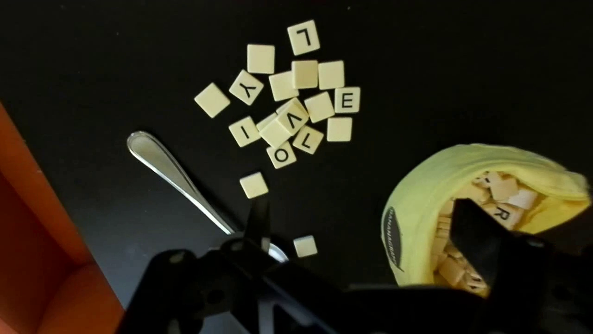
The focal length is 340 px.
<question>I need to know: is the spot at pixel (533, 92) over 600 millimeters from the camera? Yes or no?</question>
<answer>no</answer>
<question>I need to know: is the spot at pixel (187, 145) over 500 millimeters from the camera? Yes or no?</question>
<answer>no</answer>
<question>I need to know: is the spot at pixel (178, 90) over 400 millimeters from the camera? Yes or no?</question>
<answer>no</answer>
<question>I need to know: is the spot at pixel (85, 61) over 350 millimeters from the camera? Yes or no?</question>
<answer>no</answer>
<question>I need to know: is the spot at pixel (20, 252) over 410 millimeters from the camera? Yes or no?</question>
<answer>yes</answer>
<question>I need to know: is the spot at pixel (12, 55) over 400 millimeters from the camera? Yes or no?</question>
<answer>no</answer>
